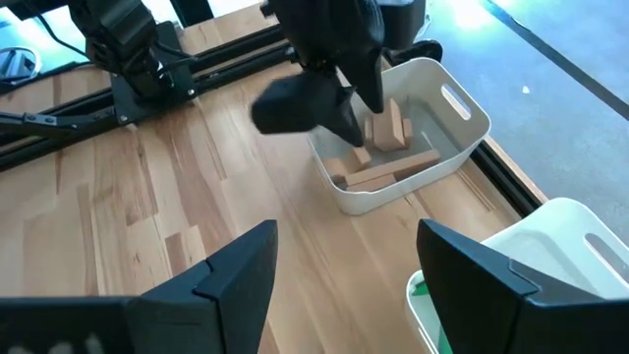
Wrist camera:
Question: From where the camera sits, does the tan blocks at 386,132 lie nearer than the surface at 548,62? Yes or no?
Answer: Yes

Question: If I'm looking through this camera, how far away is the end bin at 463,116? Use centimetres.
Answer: I'd estimate 39.4 cm.

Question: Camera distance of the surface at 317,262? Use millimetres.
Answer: Roughly 373 mm from the viewpoint.

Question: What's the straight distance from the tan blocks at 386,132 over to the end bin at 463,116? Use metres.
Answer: Best guess: 0.096 m.

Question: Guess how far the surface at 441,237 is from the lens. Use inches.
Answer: Depth: 3.5 in.

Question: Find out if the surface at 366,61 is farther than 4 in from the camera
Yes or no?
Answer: Yes

